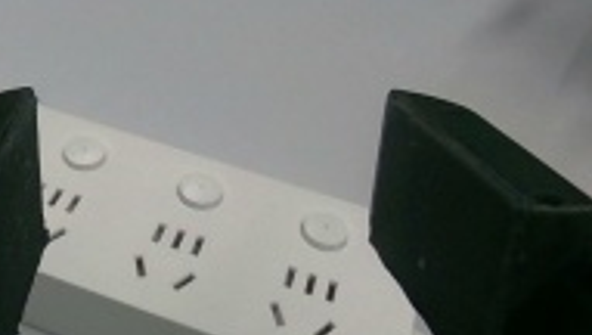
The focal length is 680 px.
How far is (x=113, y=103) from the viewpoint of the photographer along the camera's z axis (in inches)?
11.65

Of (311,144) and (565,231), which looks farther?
(311,144)

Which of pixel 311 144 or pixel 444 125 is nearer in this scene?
pixel 444 125

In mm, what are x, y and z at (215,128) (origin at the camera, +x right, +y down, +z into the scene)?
(-37, -17, 298)

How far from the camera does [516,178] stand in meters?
0.09

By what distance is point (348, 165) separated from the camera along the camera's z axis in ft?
0.98

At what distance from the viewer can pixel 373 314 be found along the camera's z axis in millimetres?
206

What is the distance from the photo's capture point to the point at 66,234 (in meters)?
0.20

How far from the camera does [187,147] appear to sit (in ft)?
0.94

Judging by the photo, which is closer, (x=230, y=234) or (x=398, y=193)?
(x=398, y=193)

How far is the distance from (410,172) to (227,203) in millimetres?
126

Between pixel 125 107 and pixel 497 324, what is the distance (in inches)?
9.30

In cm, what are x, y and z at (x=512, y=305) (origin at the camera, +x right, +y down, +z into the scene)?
(2.5, 1.7, 8.7)

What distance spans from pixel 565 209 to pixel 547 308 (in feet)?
0.04

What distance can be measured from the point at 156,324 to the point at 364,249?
7.2 cm

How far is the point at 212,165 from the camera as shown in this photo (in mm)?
236

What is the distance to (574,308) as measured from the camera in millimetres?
86

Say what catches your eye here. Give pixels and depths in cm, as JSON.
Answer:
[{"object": "power strip", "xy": [125, 249], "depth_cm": 20.1}]
